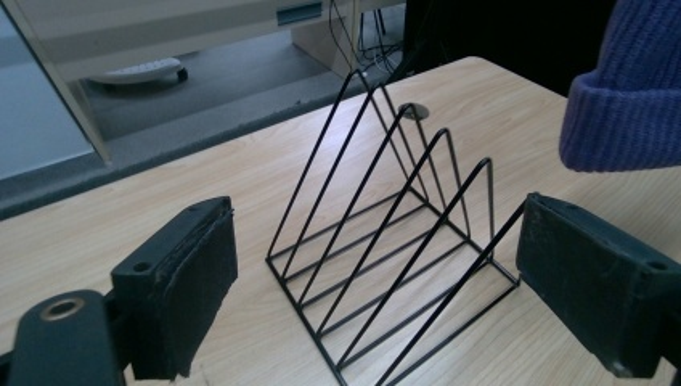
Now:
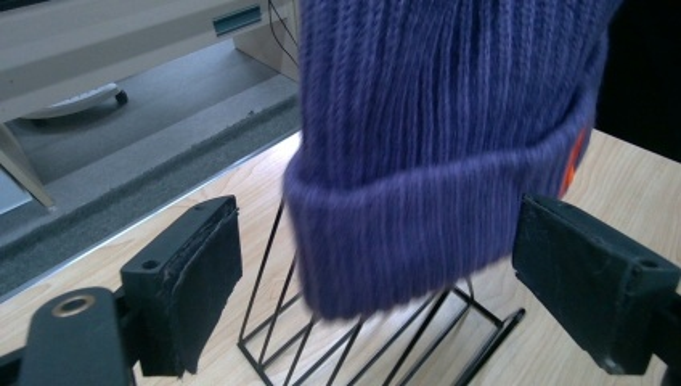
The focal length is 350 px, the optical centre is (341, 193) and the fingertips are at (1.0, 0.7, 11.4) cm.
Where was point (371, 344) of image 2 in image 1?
[386, 279]
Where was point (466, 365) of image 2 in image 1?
[476, 311]
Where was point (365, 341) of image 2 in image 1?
[379, 277]
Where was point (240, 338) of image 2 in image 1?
[268, 255]
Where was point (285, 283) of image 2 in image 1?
[306, 223]
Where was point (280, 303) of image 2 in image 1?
[301, 236]
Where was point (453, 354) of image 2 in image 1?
[464, 300]
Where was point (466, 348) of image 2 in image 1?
[477, 297]
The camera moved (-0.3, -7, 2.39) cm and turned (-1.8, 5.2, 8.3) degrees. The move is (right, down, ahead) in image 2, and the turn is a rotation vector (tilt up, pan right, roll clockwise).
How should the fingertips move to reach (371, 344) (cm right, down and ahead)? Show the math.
Match in image 1: (386, 279)
Lens distortion: small
With the camera's turn undone = (386, 279) rotated by (1.8, -5.2, -8.3) degrees = (365, 262)
Shift in y = 262 - 344 = -82 px
Pixels from centre = 262 - 193 = 69 px
Depth = (focal length * move down - pixels from centre * move ahead) / shift = (350 * (-7) - 69 * 2.39) / (-82) = (-2450 - 164.91) / (-82) = -2614.91 / (-82) = 31.9 cm
Right of the camera = (x - centre x) * depth / focal length = (371 - 341) * 31.9 / 350 = 2.7 cm
Down from the camera = (y - centre y) * depth / focal length = (344 - 193) * 31.9 / 350 = 13.8 cm
Offset = (right, down, depth) - fingertips = (2.7, 13.8, 31.9) - (1.0, 0.7, 11.4) = (1.7, 13.1, 20.5) cm
Between the fingers? no
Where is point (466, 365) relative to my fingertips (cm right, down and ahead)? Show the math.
Match in image 1: (476, 311)
Lens distortion: small
With the camera's turn undone = (476, 311) rotated by (1.8, -5.2, -8.3) degrees = (454, 278)
Shift in y = 278 - 365 = -87 px
Pixels from centre = 278 - 193 = 85 px
Depth = (focal length * move down - pixels from centre * move ahead) / shift = (350 * (-7) - 85 * 2.39) / (-87) = (-2450 - 203.15) / (-87) = -2653.15 / (-87) = 30.5 cm
Right of the camera: about 11.1 cm
Down from the camera: about 15.2 cm
Offset = (right, down, depth) - fingertips = (11.1, 15.2, 30.5) - (1.0, 0.7, 11.4) = (10.1, 14.5, 19.1) cm
Between the fingers? no
